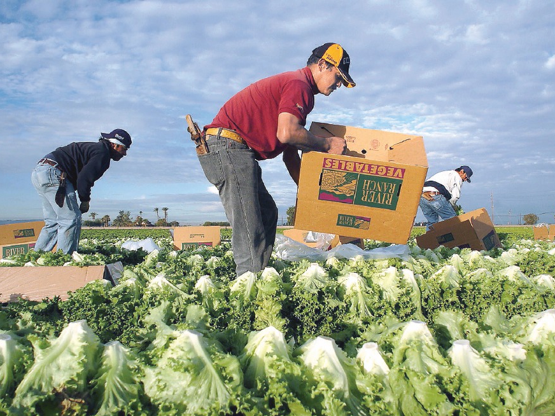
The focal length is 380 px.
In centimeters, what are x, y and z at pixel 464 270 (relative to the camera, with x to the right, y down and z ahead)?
(199, 66, 408)

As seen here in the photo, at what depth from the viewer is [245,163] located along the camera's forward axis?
3645mm

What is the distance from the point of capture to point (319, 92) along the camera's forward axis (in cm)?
390

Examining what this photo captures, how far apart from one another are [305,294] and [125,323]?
4.39ft

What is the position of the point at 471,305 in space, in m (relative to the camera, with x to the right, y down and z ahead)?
(1.66, 0.83, 3.29)

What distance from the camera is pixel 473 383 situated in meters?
1.83

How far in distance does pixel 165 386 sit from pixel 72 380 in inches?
16.6

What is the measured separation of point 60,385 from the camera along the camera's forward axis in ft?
5.67

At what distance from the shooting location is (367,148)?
4592mm

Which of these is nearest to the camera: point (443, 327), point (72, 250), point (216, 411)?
point (216, 411)

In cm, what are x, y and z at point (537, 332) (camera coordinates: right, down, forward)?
(148, 71, 218)

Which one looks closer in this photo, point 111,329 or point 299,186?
point 111,329

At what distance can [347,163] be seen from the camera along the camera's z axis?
3688 mm

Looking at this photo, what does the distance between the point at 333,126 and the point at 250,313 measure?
2.69 m

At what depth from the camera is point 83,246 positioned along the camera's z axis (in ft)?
24.1

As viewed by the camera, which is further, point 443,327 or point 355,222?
point 355,222

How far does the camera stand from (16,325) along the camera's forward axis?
251 cm

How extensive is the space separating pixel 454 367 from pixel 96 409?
5.46 feet

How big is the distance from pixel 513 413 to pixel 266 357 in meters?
1.16

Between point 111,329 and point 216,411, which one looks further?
point 111,329

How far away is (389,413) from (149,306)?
1857 millimetres

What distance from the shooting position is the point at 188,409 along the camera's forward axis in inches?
64.4

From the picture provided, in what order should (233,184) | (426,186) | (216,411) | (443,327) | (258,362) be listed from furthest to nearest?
1. (426,186)
2. (233,184)
3. (443,327)
4. (258,362)
5. (216,411)
